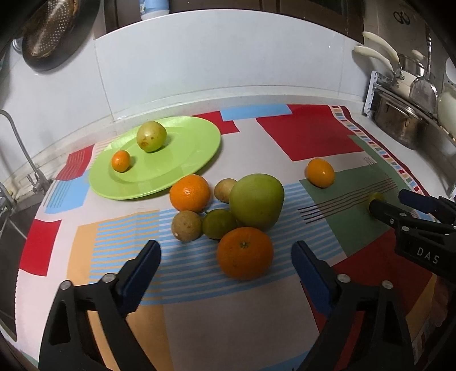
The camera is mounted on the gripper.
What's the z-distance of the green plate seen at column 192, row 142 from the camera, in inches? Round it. about 10 inches
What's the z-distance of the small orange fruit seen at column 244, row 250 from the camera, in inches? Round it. about 4 inches
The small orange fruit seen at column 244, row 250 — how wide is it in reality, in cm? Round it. about 4 centimetres
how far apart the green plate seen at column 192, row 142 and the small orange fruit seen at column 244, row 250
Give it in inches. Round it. about 8 inches
